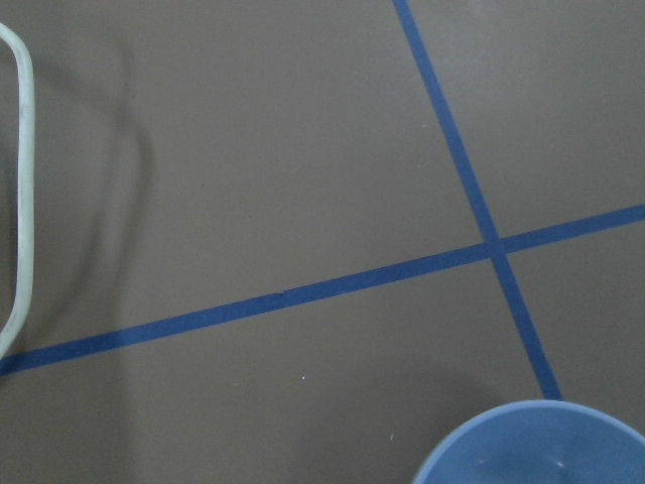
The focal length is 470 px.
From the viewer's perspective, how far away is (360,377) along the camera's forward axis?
0.857 feet

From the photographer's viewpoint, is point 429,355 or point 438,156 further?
point 438,156

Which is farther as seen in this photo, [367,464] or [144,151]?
[144,151]

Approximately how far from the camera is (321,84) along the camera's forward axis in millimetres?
318

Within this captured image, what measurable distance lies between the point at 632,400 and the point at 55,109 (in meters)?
0.39

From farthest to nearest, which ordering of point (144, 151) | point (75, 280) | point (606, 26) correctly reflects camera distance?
point (606, 26), point (144, 151), point (75, 280)

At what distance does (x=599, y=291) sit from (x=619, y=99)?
142mm

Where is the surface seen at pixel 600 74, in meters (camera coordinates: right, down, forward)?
(0.196, -0.120, 0.328)

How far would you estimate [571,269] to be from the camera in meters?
0.28

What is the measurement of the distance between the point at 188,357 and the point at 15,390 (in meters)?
0.09

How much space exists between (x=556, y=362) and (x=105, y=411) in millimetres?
252

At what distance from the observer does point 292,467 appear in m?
0.25

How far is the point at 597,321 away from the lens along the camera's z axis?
0.902ft

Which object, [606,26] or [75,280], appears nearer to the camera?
[75,280]

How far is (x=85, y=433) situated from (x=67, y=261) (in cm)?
9.7

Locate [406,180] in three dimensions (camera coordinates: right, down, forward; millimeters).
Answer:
(54, -40, 298)

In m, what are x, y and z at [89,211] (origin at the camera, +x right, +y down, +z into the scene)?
(-0.142, -0.020, 0.284)

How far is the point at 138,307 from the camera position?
269mm

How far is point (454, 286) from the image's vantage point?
27.8cm

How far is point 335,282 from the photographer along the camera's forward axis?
27.7 cm

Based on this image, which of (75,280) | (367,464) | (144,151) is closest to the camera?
(367,464)

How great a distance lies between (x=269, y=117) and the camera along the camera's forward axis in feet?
1.01

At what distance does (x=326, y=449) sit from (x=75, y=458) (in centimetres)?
13.2
